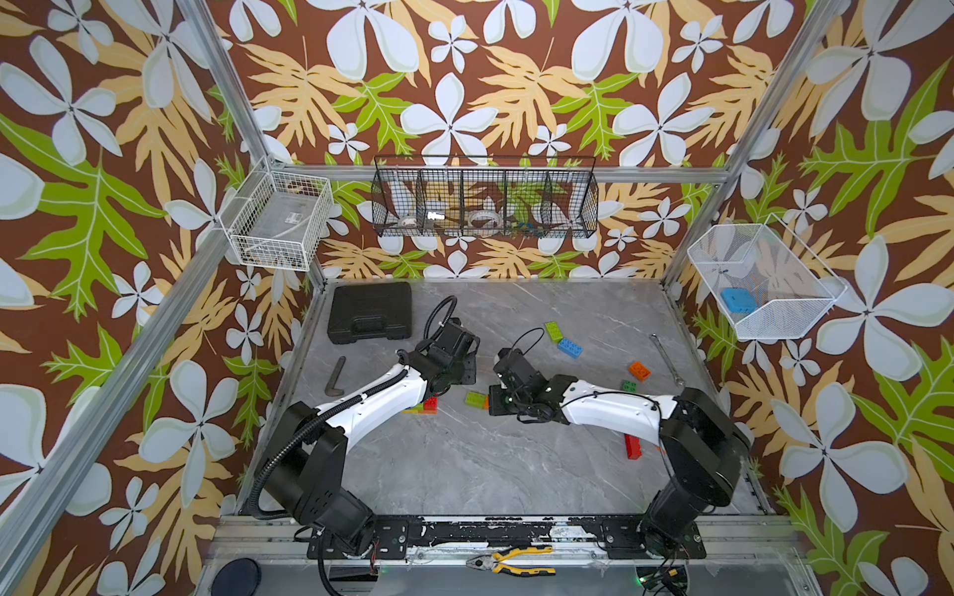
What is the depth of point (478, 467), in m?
0.856
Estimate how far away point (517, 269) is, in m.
1.245
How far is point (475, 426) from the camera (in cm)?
91.5
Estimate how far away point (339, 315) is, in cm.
106.8
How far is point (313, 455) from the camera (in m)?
0.437
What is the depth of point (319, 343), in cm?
108.0
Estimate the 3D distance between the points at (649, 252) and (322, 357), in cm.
105.9
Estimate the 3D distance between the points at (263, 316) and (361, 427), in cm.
62.3
